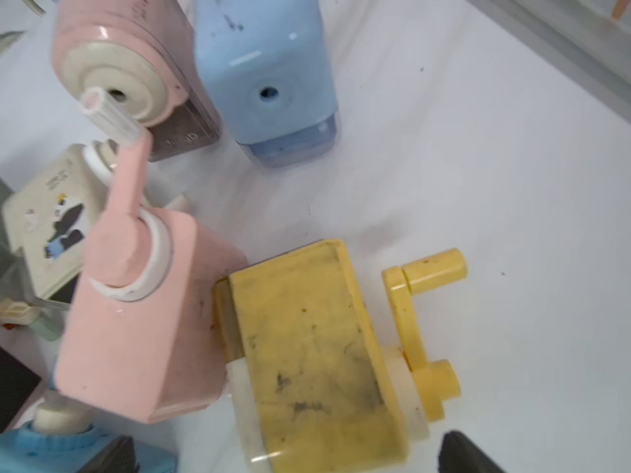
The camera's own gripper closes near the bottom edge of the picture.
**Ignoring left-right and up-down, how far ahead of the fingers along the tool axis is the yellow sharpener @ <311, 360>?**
2.9 centimeters

